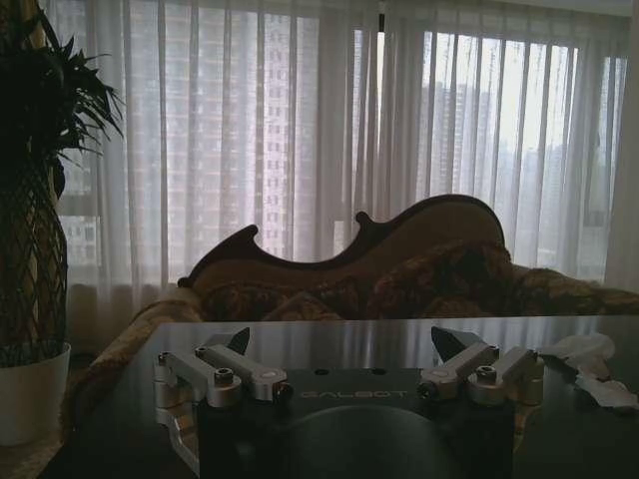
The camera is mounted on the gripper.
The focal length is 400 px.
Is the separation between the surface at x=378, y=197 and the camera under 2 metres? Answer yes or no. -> no
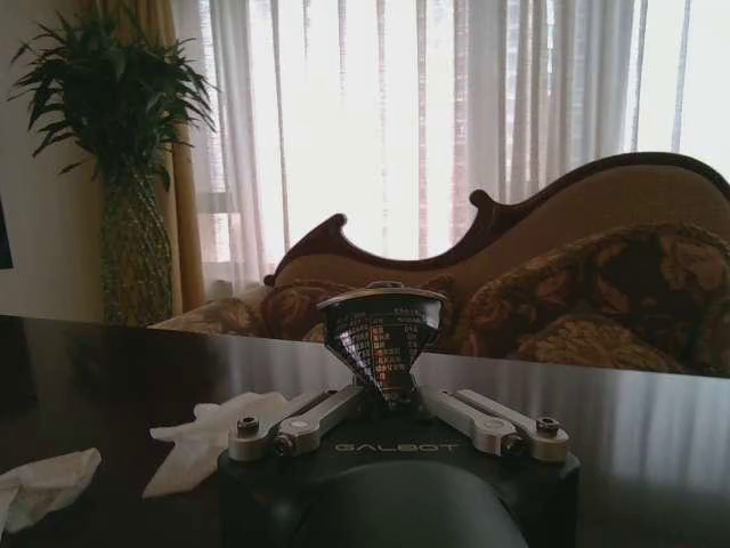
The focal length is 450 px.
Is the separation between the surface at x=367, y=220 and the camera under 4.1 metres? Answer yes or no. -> yes
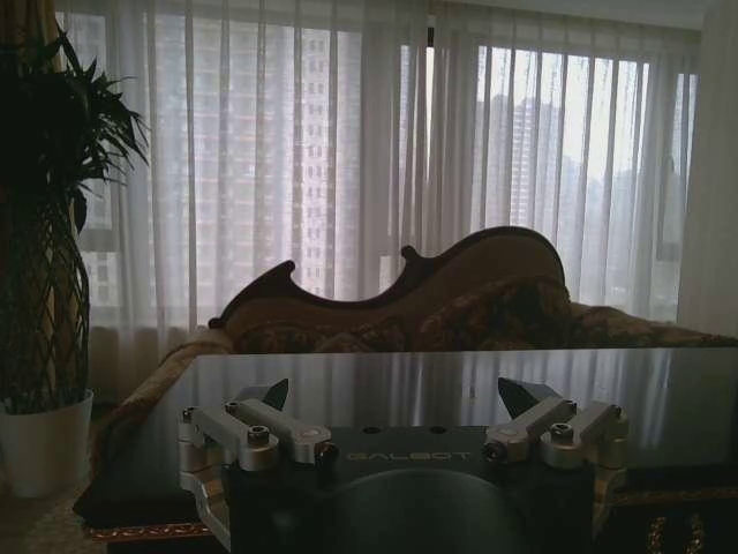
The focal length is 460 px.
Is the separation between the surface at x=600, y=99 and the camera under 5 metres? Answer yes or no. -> yes
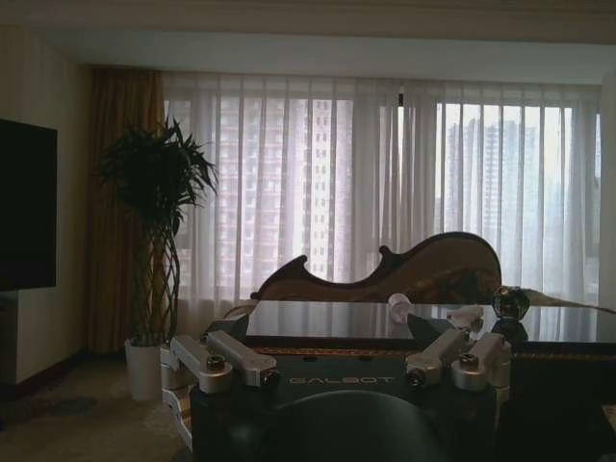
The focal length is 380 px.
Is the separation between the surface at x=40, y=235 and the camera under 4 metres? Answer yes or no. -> yes
